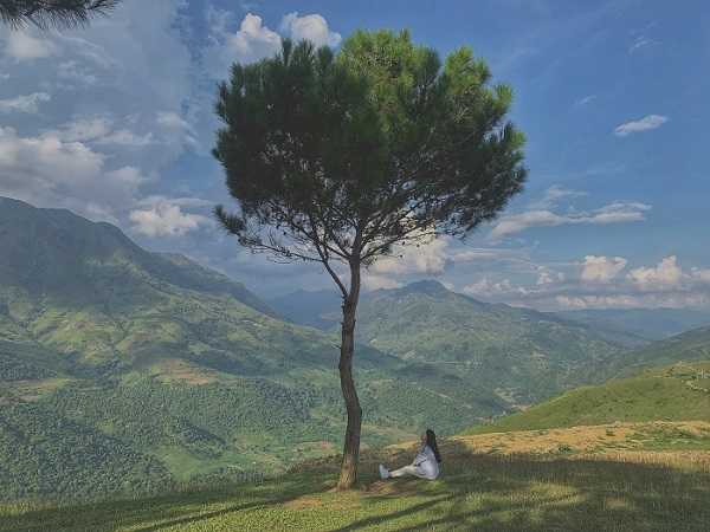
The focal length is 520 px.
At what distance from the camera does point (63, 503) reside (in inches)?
724

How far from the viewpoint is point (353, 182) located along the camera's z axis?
17359mm

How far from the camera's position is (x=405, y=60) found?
58.7ft

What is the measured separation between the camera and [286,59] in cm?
1767

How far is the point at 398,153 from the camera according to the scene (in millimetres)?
17812

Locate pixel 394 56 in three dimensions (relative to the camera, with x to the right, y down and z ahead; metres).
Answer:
(1.38, -7.32, 17.95)

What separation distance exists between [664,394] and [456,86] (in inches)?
3037

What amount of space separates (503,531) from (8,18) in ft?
50.1

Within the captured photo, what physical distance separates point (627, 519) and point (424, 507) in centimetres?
492

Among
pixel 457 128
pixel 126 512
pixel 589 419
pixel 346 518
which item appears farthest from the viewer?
pixel 589 419

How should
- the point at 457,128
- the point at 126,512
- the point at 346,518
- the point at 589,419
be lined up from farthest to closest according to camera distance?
the point at 589,419 → the point at 457,128 → the point at 126,512 → the point at 346,518

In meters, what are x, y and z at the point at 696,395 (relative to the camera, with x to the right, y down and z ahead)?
(47.06, 17.86, 71.00)

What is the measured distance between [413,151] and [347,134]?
3045 mm

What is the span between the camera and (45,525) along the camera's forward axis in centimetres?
1418

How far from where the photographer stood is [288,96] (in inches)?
676

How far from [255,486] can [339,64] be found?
16.7m

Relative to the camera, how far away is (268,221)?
66.5 ft

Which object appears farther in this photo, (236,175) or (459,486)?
(236,175)

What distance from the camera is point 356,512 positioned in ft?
46.1

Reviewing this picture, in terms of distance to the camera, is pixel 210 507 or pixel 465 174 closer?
pixel 210 507

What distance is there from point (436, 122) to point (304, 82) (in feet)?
15.3

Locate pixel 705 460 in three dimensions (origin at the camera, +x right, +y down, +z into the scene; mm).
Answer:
(13612, 7552, 19984)

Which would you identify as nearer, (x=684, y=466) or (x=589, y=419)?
(x=684, y=466)
